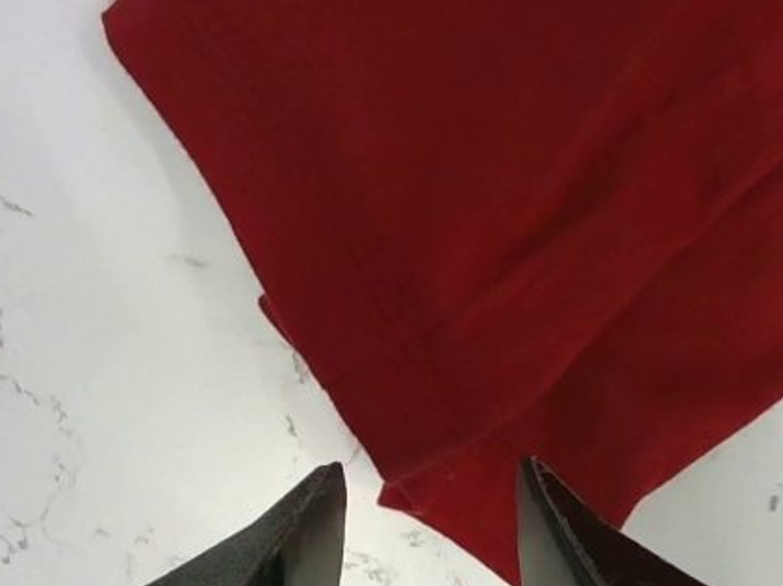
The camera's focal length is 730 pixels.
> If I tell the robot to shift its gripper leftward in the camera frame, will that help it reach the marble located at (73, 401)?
yes
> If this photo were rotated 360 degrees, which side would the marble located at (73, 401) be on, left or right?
left
